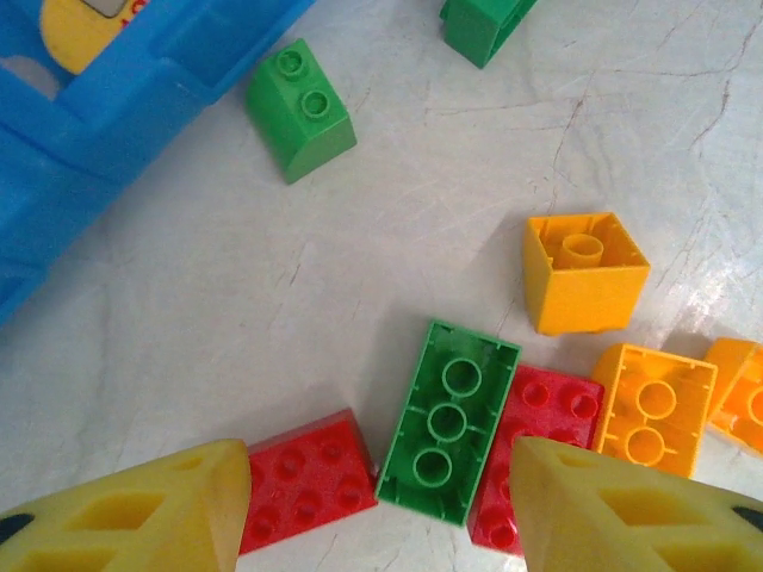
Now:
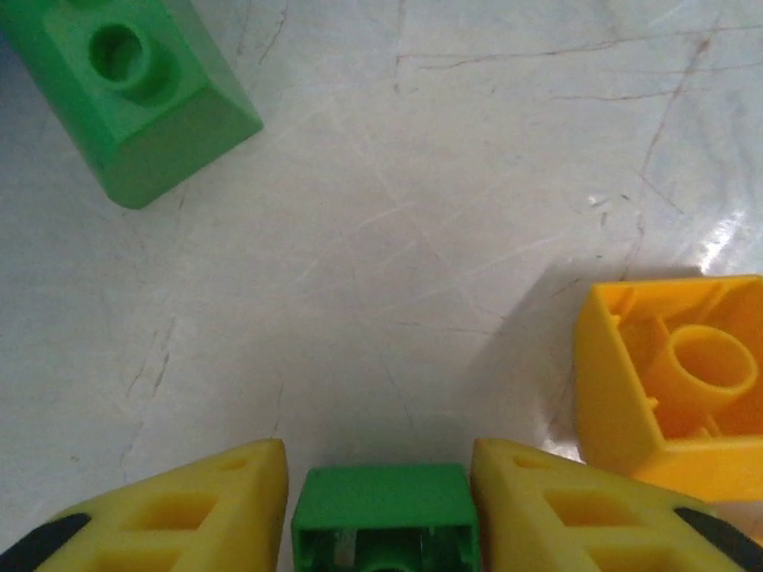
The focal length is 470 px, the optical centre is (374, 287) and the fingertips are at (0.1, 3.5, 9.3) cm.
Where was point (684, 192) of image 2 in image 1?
[576, 175]
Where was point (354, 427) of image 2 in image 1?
[402, 305]
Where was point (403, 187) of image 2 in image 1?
[429, 174]
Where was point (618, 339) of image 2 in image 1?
[536, 237]
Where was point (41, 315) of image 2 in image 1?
[230, 242]
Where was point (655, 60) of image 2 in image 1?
[556, 110]
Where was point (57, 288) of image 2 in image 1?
[240, 227]
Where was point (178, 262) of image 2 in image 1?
[308, 213]
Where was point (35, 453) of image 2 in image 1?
[220, 322]
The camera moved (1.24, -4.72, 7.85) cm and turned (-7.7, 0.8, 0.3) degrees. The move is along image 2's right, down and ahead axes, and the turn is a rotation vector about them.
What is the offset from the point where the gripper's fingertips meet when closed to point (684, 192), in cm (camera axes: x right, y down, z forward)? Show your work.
Same point in image 1: (576, 175)
Lens distortion: small
With the camera's turn undone = (576, 175) rotated by (7.7, -0.8, -0.3) degrees = (576, 105)
Disparity in x = 576 - 684 = -108 px
Pixels from centre = 576 - 374 = 202 px
Depth = (focal length × move right - pixels from centre × move ahead) / disparity = (470 × 1.24 - 202 × 7.85) / (-108) = (582.8 - 1585.7) / (-108) = -1002.9 / (-108) = 9.3 cm
Right of the camera = (x - centre x) × depth / focal length = (684 - 374) × 9.3 / 470 = 6.1 cm
Down from the camera = (y - centre y) × depth / focal length = (192 - 287) × 9.3 / 470 = -1.9 cm
Offset = (right, down, depth) - fingertips = (6.1, -1.9, 9.3) - (0.1, 3.5, 9.3) = (6.0, -5.4, 0.0) cm
Would closing now pinch that exact spot? no
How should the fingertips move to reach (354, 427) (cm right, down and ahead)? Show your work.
Same point in image 1: (402, 305)
Lens distortion: small
With the camera's turn undone = (402, 305) rotated by (7.7, -0.8, -0.3) degrees = (395, 242)
Disparity in y = 242 - 427 = -185 px
Pixels from centre = 242 - 287 = -45 px
Depth = (focal length × move down - pixels from centre × move ahead) / disparity = (470 × (-4.72) - (-45) × 7.85) / (-185) = (-2218.4 - (-353.25)) / (-185) = -1865.15 / (-185) = 10.1 cm
Right of the camera = (x - centre x) × depth / focal length = (354 - 374) × 10.1 / 470 = -0.4 cm
Down from the camera = (y - centre y) × depth / focal length = (427 - 287) × 10.1 / 470 = 3.0 cm
Offset = (right, down, depth) - fingertips = (-0.4, 3.0, 10.1) - (0.1, 3.5, 9.3) = (-0.5, -0.5, 0.8) cm
Would closing now pinch that exact spot? maybe
